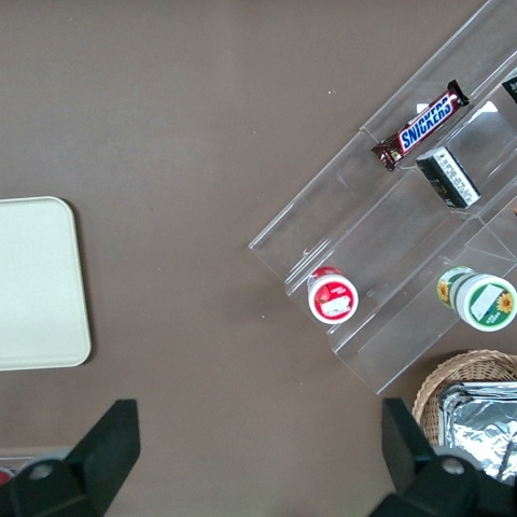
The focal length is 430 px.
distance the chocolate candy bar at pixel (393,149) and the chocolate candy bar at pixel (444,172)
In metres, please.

0.099 m.

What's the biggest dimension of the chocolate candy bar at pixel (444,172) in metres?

0.069 m.

